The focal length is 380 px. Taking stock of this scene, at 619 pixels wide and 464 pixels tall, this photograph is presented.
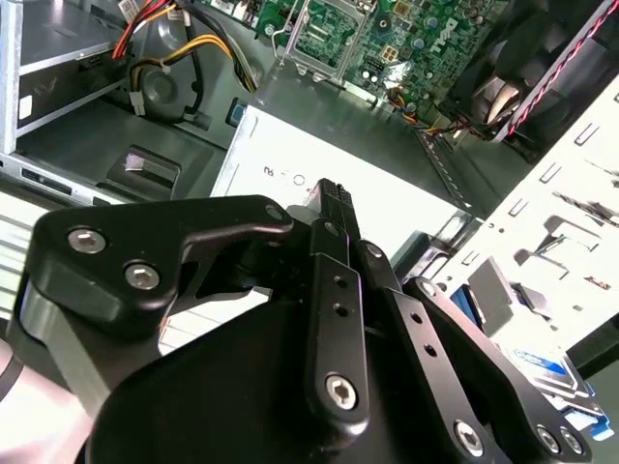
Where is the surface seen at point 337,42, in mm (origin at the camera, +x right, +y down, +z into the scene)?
(22, -144, 292)

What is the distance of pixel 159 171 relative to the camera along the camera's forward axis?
215 mm

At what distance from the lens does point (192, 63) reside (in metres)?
0.320

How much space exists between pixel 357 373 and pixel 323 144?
5.86 inches

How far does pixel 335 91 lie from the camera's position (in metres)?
0.296

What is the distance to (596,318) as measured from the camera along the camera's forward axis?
18.62 inches

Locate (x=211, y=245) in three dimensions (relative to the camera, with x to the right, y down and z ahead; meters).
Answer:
(-0.024, 0.004, 0.095)

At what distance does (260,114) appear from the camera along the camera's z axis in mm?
192

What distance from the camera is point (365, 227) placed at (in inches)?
8.88

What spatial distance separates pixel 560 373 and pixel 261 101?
0.349m

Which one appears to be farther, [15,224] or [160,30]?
[160,30]

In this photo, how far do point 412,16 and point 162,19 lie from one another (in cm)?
19.6

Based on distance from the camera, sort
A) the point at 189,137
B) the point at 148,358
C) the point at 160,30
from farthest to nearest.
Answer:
the point at 189,137 > the point at 160,30 > the point at 148,358

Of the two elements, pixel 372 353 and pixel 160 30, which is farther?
pixel 160 30

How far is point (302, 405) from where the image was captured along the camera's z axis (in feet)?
0.202

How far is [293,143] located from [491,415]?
151 mm

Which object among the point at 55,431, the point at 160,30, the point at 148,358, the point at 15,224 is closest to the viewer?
the point at 148,358

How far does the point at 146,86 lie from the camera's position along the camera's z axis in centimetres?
32.9

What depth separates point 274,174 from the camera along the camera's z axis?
0.687ft

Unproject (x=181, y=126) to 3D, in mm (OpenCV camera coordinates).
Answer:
(-116, -95, 347)

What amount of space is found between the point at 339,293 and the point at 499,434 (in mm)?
46

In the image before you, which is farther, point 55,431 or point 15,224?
point 55,431

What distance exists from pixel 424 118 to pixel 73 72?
263 millimetres
